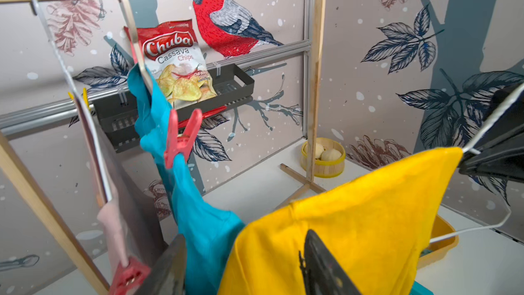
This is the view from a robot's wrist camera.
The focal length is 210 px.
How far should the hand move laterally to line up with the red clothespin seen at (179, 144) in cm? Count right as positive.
-4.9

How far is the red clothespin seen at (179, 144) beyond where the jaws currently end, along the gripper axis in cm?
7.9

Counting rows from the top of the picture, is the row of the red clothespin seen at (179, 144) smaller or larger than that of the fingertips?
smaller

